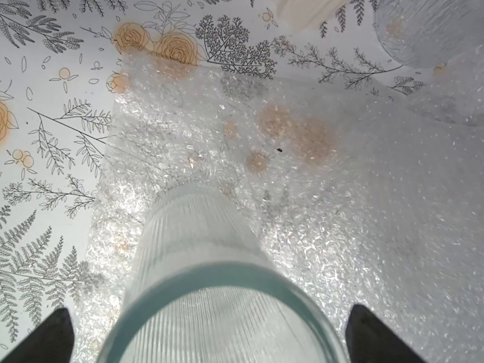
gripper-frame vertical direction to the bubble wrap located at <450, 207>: down
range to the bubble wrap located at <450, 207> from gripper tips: 30.4 centimetres
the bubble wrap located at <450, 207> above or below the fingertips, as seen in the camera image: above
